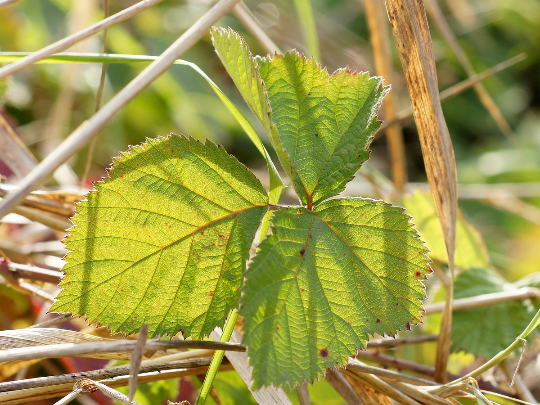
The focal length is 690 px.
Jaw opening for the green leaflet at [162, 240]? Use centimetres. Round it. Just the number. 5
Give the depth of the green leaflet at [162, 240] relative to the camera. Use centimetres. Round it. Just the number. 15
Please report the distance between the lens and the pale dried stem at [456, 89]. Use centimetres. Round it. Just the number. 22
